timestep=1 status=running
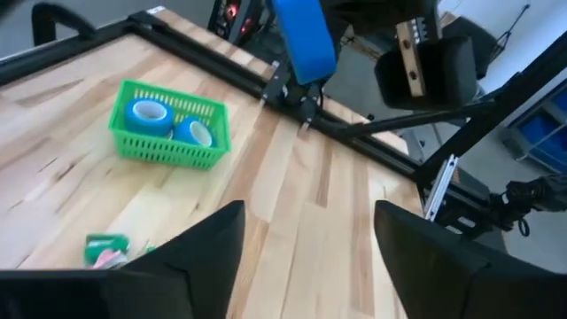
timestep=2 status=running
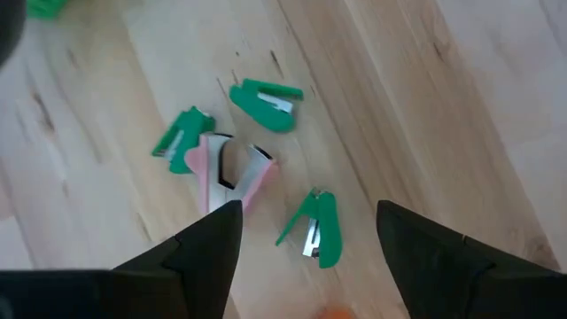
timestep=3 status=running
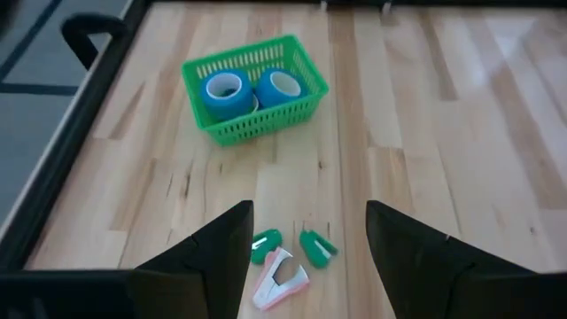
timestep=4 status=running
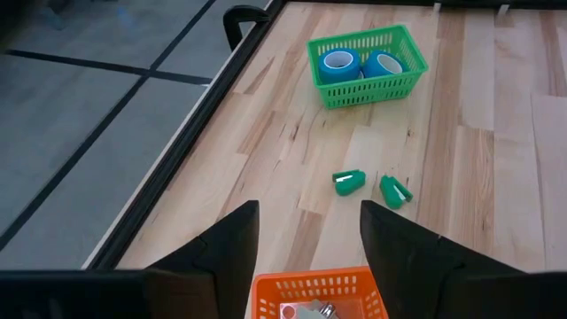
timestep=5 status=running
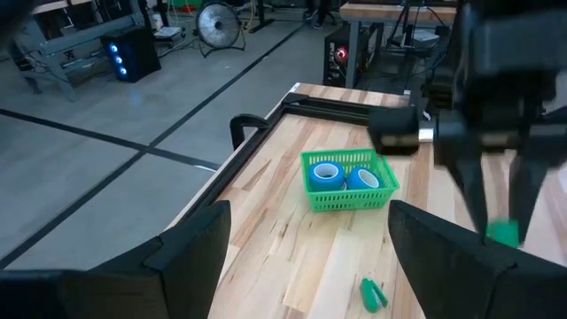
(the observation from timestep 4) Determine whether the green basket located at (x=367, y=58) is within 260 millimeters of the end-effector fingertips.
No

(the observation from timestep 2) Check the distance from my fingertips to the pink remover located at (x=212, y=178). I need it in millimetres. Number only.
72

